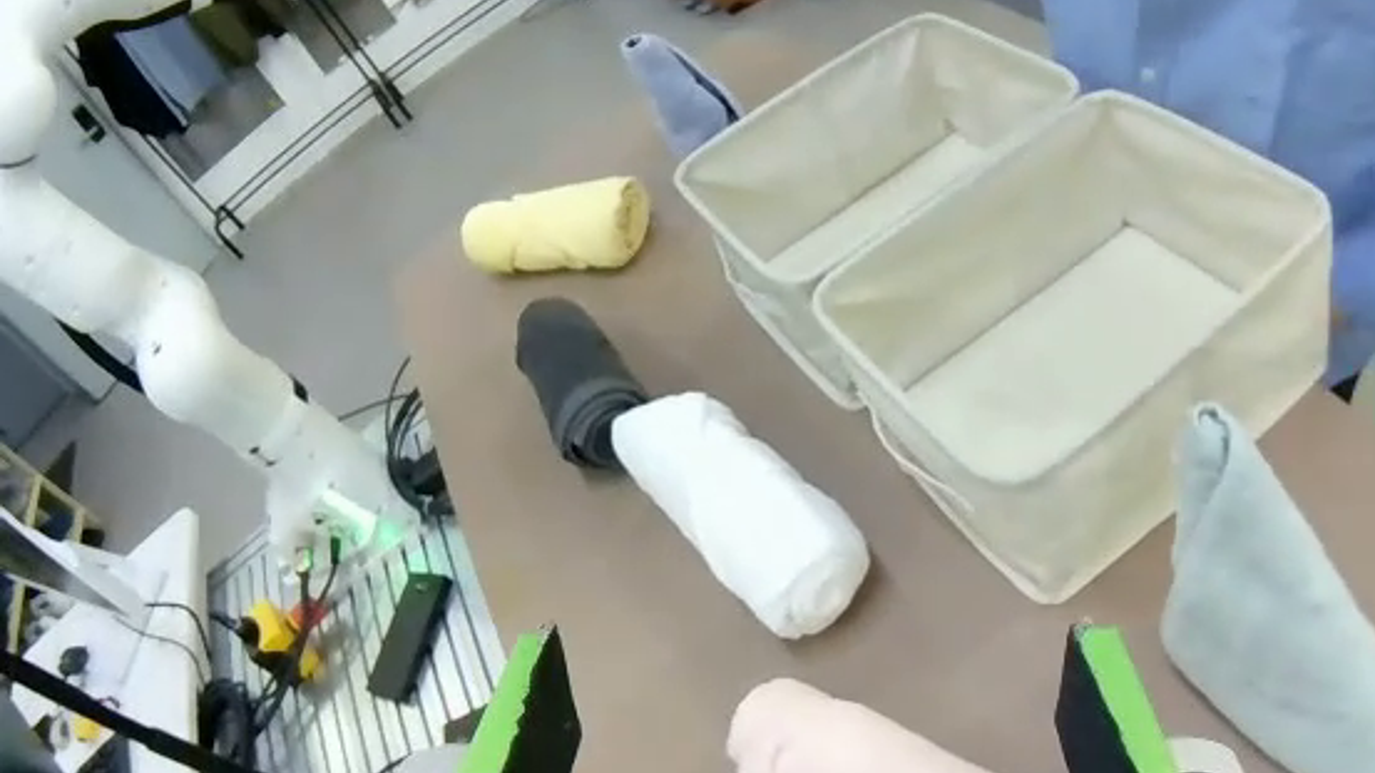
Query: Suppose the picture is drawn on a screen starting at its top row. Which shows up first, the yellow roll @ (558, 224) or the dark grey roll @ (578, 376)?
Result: The yellow roll
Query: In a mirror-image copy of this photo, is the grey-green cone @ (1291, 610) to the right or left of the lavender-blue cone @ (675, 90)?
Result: Left
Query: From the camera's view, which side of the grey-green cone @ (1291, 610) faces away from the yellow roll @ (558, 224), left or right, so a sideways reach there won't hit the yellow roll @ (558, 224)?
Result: Right
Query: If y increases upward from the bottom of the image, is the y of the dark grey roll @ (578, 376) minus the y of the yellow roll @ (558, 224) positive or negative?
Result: Negative
